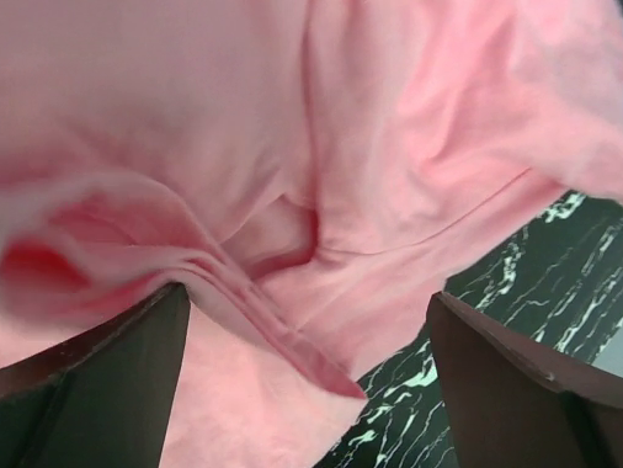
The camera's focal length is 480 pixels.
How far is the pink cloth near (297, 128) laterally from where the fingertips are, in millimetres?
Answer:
2 millimetres to the left.
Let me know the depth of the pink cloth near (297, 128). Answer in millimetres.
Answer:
It's 182 millimetres away.
